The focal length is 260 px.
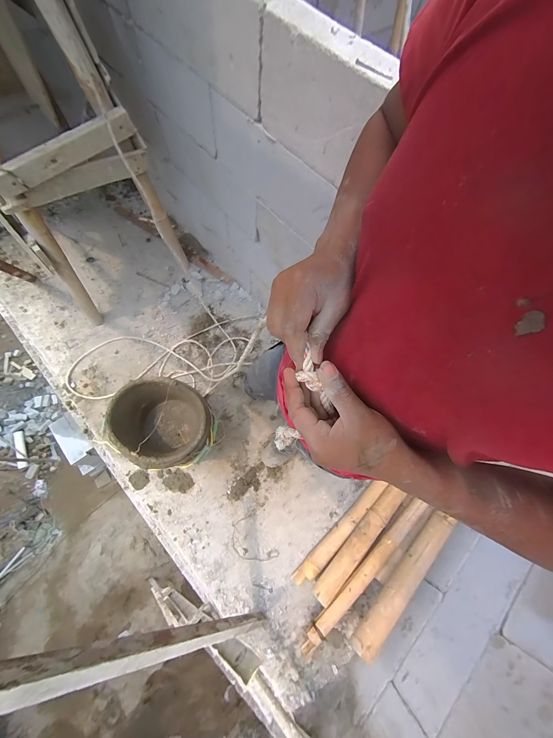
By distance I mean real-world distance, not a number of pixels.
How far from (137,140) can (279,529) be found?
161.4 cm

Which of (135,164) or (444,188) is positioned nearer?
(444,188)

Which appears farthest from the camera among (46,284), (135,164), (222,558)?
(46,284)

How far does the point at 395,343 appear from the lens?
20.5 centimetres

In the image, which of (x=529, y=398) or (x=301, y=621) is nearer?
(x=529, y=398)

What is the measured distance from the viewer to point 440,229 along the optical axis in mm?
157

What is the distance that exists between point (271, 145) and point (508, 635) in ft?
4.874

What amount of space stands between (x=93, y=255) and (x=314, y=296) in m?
1.907

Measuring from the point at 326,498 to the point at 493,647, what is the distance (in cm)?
61.9

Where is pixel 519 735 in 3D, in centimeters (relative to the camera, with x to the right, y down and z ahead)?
(51.4, 77.4, 55.3)

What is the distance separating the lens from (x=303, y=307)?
22.8 cm

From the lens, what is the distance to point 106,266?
1.578 metres

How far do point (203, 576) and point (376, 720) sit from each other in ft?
2.276

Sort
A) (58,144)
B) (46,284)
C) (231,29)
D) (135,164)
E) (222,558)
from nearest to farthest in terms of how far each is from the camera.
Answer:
(231,29), (58,144), (135,164), (222,558), (46,284)

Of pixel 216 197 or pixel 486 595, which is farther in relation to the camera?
pixel 216 197

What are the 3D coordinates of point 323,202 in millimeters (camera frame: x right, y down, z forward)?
(126, -451, 707)

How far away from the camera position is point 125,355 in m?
1.374

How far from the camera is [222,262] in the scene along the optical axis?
154.0cm

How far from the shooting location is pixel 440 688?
0.717 metres

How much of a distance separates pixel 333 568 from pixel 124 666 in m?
0.790

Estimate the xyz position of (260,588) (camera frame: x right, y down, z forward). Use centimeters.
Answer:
(-6.5, 88.6, 105.7)

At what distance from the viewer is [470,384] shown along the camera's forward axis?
15.5 cm

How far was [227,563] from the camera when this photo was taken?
108.1 cm
